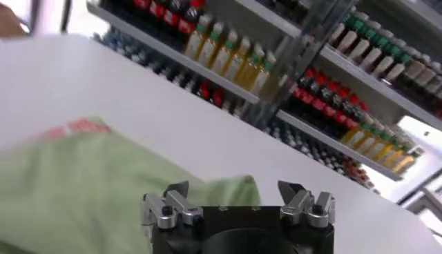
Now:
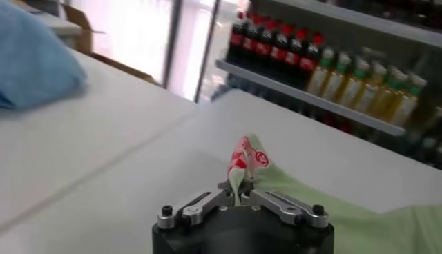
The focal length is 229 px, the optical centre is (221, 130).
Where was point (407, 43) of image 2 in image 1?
[273, 25]
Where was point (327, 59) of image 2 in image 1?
[202, 25]
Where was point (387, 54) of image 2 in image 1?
[258, 33]
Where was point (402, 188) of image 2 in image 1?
[209, 135]
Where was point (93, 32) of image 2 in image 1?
out of view
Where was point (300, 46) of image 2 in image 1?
[178, 6]
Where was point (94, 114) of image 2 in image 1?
out of view
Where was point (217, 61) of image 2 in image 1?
[89, 5]
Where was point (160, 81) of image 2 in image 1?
[26, 20]
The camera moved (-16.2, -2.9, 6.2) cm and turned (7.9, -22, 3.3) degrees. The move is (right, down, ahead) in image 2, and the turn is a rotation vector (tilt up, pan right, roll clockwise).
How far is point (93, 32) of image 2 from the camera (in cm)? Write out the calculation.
Match in image 1: out of view, so can't triangulate
Depth ≈ 214.9 cm
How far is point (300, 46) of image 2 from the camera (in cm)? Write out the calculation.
Match in image 1: (178, 6)
Lens distortion: small
With the camera's turn undone = (178, 6) rotated by (-7.9, 22, -3.3) degrees = (261, 45)
Parallax in x = 261 - 300 = -39 px
Pixels from centre = 261 - 221 = 40 px
Depth = (focal length × move right - pixels from centre × move ahead) / parallax = (229 × (-16.2) - 40 × 6.2) / (-39) = (-3709.8 - 248) / (-39) = -3957.8 / (-39) = 101.5 cm
